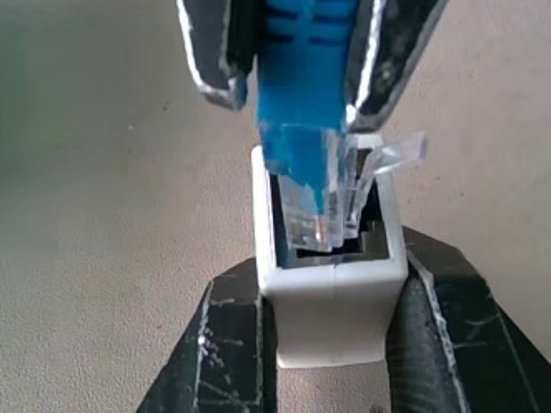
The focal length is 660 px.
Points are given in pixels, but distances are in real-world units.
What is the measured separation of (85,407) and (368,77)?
7.0cm

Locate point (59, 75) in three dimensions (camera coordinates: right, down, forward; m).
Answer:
(-0.045, -0.027, 0.137)

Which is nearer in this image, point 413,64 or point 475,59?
point 413,64

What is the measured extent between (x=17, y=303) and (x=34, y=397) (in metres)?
0.02

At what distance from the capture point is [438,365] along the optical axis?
0.07 meters

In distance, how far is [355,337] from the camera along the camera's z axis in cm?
9.2

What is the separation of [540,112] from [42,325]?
0.10 m

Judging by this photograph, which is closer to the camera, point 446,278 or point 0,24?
point 446,278

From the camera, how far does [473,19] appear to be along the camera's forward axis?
0.446ft

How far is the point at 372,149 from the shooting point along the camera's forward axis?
2.80 inches

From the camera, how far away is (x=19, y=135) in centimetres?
13.0

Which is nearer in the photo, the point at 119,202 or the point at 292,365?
the point at 292,365

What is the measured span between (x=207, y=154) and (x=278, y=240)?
4.3cm

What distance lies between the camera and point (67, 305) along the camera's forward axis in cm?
11.1

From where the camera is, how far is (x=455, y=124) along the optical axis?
123 millimetres

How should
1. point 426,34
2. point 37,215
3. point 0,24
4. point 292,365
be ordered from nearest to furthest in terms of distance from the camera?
point 426,34, point 292,365, point 37,215, point 0,24

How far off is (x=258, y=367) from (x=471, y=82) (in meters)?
0.08

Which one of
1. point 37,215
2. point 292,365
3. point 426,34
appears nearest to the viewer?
point 426,34

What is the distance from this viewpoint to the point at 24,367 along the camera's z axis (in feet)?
0.35

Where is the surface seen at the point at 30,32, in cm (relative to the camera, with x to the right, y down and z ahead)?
(-5.4, -3.8, 14.4)

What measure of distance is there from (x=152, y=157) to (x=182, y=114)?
0.01 meters

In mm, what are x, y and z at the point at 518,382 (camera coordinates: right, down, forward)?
(24, 17, 64)

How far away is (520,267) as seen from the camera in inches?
4.14
